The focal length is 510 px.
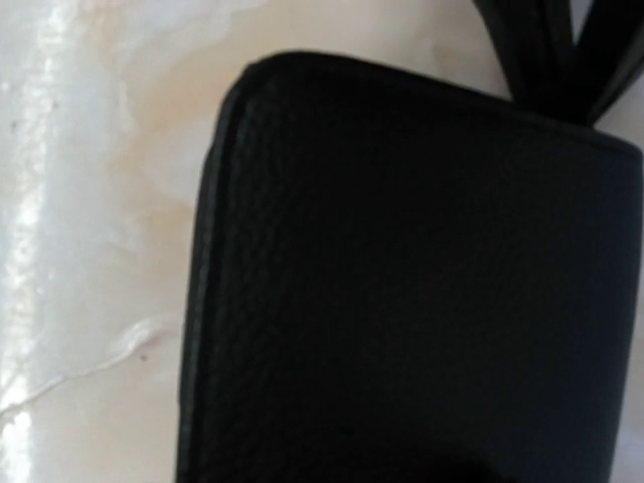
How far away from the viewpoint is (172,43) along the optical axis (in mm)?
120

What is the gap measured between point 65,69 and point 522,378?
0.128m

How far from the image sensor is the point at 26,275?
0.115 meters

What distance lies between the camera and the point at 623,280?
0.111 m

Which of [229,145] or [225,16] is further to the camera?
[225,16]

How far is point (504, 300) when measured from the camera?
0.099 metres

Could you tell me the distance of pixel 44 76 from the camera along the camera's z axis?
0.117 metres

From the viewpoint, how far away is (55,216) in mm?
116

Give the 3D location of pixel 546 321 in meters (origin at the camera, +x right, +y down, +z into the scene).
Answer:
(0.049, 0.017, 0.102)

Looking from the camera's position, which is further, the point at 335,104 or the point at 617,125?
the point at 617,125

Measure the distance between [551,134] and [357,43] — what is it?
0.053 metres

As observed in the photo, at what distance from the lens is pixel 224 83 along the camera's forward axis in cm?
12.2

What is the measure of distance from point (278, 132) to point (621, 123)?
4.23 inches

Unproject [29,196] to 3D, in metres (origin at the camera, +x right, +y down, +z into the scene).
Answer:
(-0.070, -0.011, 0.116)

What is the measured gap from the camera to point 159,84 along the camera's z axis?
0.120 meters

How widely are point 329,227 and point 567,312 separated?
0.057 m

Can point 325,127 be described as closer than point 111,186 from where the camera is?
Yes

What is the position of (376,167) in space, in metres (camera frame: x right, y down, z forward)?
(0.011, -0.013, 0.092)

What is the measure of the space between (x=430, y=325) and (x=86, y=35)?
0.107 m

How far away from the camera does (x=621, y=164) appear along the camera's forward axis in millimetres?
114
